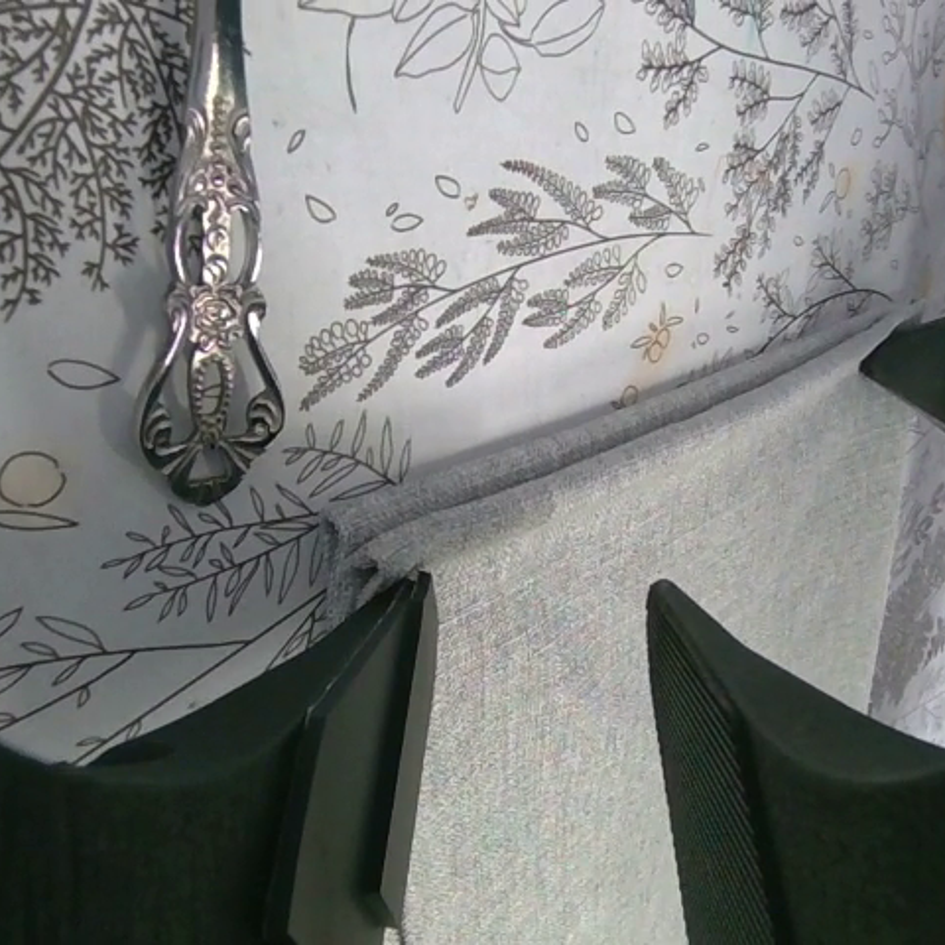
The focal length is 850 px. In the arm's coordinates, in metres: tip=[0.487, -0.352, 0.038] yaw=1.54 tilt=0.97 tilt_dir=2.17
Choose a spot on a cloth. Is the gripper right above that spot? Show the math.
Cloth: pixel (741, 503)
Going straight down, the gripper lands at: (464, 559)
Offset right in the image ≈ 0.112 m
Offset up in the image ≈ -0.024 m, ignoring height (the point only appears above the landing spot because of the viewpoint)
Image right, in the arm's axes = (cos(yaw), sin(yaw)) = (cos(1.54), sin(1.54)) = (0.031, 1.000)
Image up, in the arm's axes = (-sin(yaw), cos(yaw)) = (-1.000, 0.031)
Move = offset right × image right + offset up × image up = 0.112 × (0.031, 1.000) + (-0.024) × (-1.000, 0.031) = (0.027, 0.111) m
New position = tip + move = (0.487, -0.352) + (0.027, 0.111) = (0.514, -0.241) m
Distance to move = √(0.027² + 0.111²) = 0.114 m
Lined up (within 0.02 m)? 0.114 ≥ 0.02, so no
